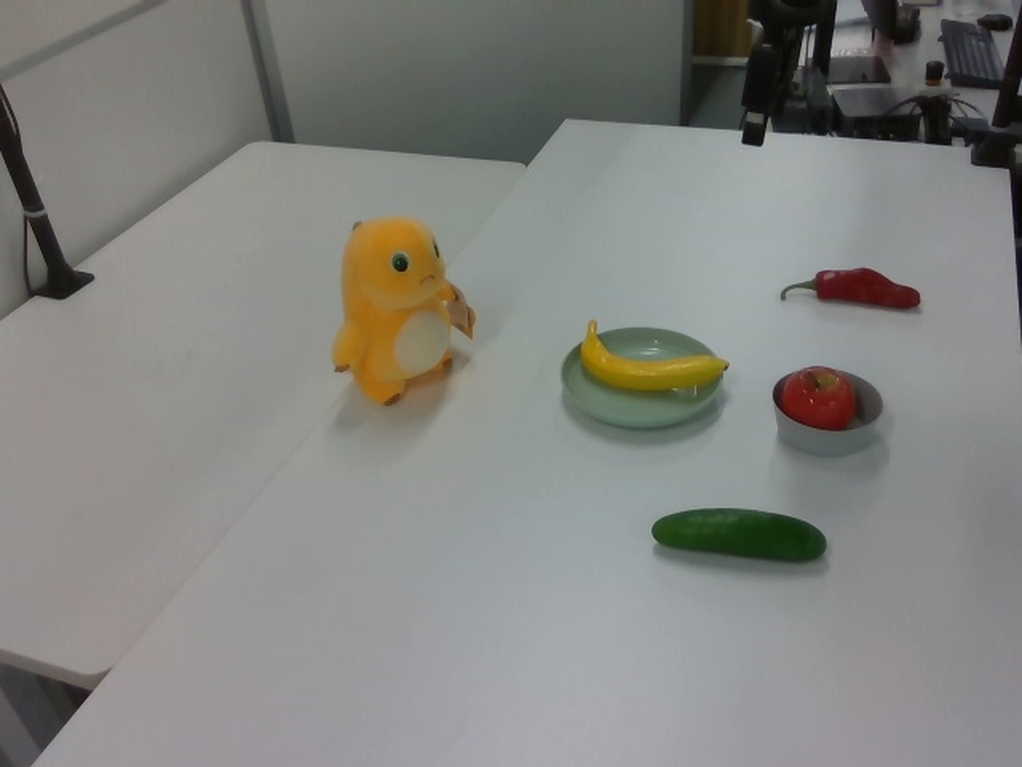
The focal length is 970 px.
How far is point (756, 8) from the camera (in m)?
0.947
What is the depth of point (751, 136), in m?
0.990
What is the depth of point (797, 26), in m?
0.939
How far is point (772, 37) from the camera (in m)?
0.948
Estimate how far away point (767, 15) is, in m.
0.940
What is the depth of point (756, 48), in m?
0.933
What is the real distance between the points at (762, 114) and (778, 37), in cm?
7.3
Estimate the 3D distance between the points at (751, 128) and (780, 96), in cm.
9.9
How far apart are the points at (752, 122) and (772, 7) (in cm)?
10.9
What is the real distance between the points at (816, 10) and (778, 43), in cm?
4.6
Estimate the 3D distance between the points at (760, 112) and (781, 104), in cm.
10.3
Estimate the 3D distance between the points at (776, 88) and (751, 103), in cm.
3.8
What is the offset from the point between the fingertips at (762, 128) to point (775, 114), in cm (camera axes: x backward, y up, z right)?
-3.0, 2.3, 2.2
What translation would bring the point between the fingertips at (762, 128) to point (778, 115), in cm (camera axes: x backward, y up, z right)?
-2.9, 2.2, 2.5
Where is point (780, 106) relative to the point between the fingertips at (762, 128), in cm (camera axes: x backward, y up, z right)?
-2.3, 3.0, 2.5
